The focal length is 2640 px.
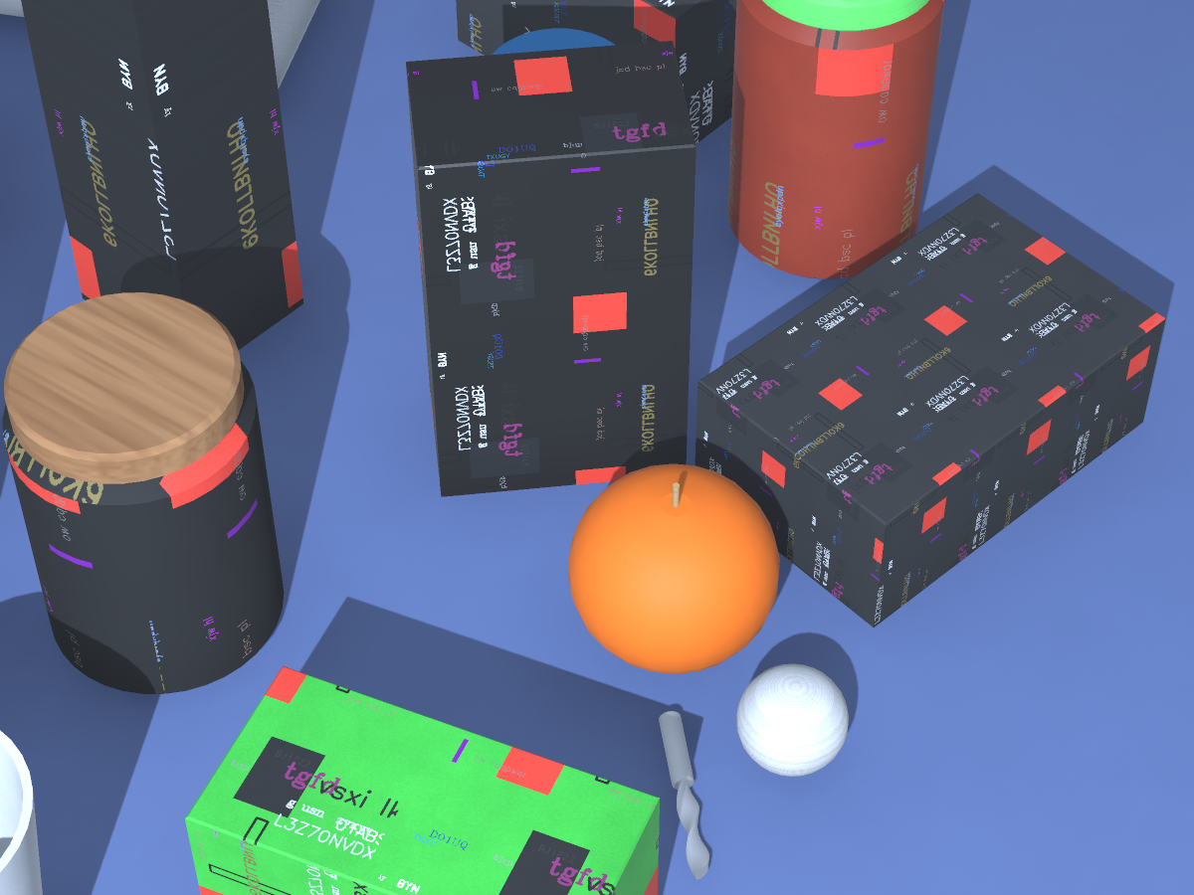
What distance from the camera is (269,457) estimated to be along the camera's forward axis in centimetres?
105.2

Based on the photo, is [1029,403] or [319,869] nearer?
[319,869]

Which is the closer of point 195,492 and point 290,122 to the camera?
point 195,492

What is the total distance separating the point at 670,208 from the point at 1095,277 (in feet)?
0.640

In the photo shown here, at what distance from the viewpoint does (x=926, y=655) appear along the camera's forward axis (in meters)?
0.984

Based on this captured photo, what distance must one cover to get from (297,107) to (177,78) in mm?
222

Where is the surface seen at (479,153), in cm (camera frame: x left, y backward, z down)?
(4.1, -91.5, -10.2)

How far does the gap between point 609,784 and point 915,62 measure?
1.123 ft

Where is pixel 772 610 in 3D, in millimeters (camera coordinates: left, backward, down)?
(-66, -999, 62)

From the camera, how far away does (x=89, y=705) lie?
97.0cm

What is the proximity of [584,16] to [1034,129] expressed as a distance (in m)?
0.209

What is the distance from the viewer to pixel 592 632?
3.149 feet

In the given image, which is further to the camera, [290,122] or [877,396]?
[290,122]

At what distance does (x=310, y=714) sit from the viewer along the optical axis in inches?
34.41

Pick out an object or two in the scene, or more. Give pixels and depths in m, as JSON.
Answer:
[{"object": "ball", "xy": [792, 720], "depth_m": 0.920}, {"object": "box", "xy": [928, 403], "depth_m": 0.988}]

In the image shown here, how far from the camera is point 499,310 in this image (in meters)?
0.965

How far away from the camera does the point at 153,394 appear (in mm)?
895

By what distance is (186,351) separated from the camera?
0.909 m
